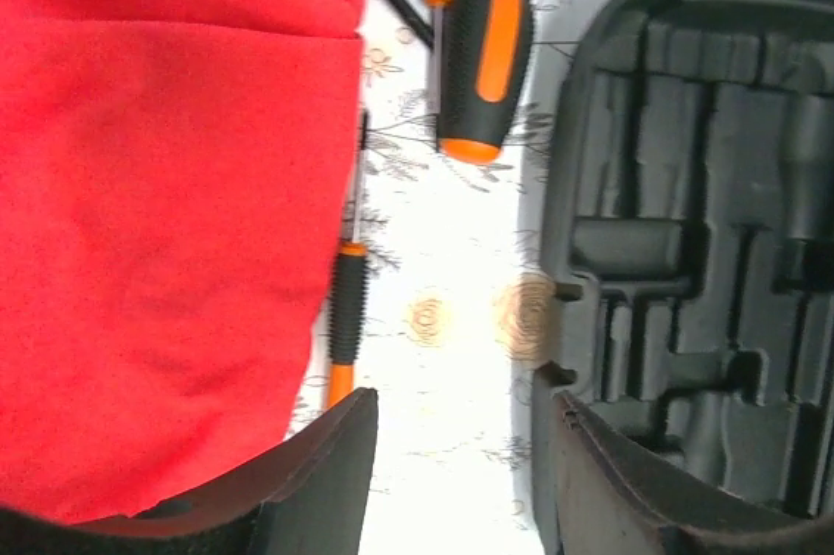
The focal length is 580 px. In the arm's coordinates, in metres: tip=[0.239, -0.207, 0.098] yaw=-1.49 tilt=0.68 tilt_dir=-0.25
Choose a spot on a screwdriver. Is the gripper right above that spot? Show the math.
Screwdriver: pixel (492, 13)
Going straight down, the gripper lands at: (409, 327)
Error right in the picture ≈ 0.025 m
Error up in the picture ≈ 0.109 m
Picture right, in the arm's axes = (cos(yaw), sin(yaw)) = (cos(-1.49), sin(-1.49)) = (0.081, -0.997)
Picture up, in the arm's axes = (-sin(yaw), cos(yaw)) = (0.997, 0.081)
Move = error right × picture right + error up × picture up = 0.025 × (0.081, -0.997) + 0.109 × (0.997, 0.081) = (0.111, -0.016) m
Goal = tip + move = (0.239, -0.207) + (0.111, -0.016) = (0.350, -0.223) m
Distance to move = √(0.111² + (-0.016)²) = 0.112 m
Lined up (within 0.02 m)? 0.112 ≥ 0.02, so no
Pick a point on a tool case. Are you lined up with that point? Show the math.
Tool case: pixel (741, 249)
Going straight down, the gripper lands at: (409, 327)
Error right in the picture ≈ 0.135 m
Error up in the picture ≈ 0.030 m
Picture right, in the arm's axes = (cos(yaw), sin(yaw)) = (cos(-1.49), sin(-1.49)) = (0.081, -0.997)
Picture up, in the arm's axes = (-sin(yaw), cos(yaw)) = (0.997, 0.081)
Move = error right × picture right + error up × picture up = 0.135 × (0.081, -0.997) + 0.030 × (0.997, 0.081) = (0.041, -0.132) m
Goal = tip + move = (0.239, -0.207) + (0.041, -0.132) = (0.280, -0.339) m
Distance to move = √(0.041² + (-0.132)²) = 0.138 m
Lined up (within 0.02 m)? 0.138 ≥ 0.02, so no
